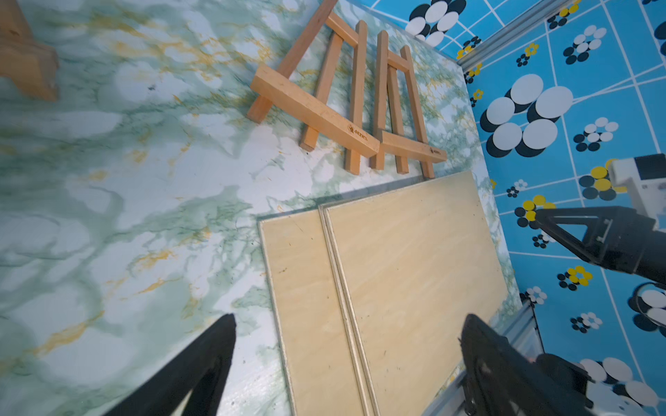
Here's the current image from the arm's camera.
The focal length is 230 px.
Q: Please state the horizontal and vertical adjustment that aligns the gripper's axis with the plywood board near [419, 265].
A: right: 13.7 cm, then down: 20.6 cm
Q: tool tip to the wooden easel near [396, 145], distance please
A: 34.6 cm
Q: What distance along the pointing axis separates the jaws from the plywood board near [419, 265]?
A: 26.0 cm
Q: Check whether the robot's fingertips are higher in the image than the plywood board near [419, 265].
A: no
